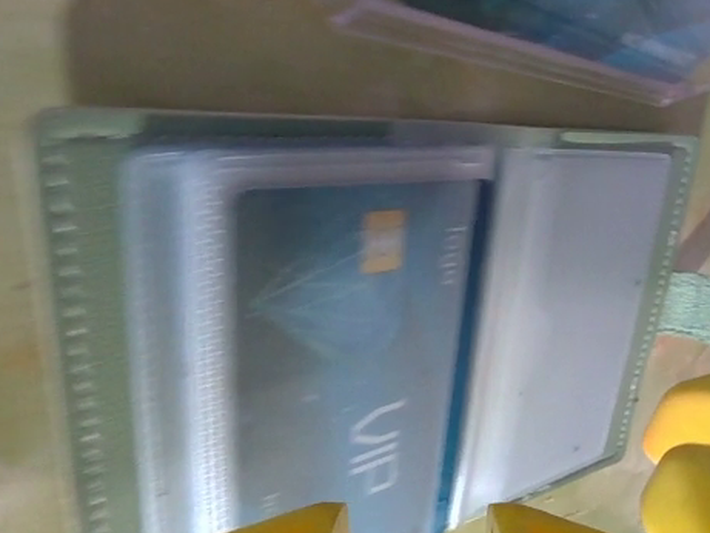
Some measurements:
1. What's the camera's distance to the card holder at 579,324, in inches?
6.0
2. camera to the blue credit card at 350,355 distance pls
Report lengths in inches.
4.3
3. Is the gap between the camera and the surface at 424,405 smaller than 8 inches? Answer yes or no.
yes
